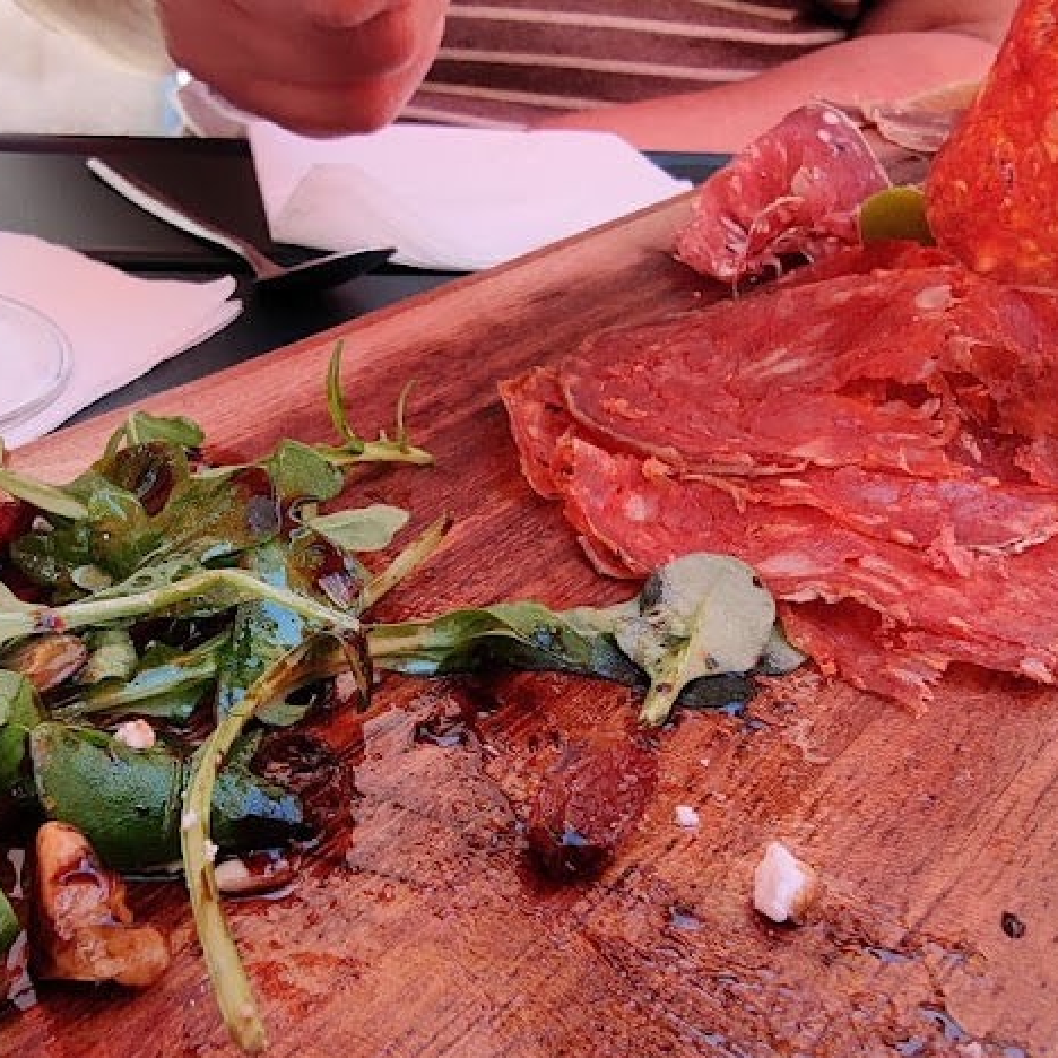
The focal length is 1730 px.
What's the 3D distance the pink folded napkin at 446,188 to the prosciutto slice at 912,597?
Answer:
about 23.5 centimeters
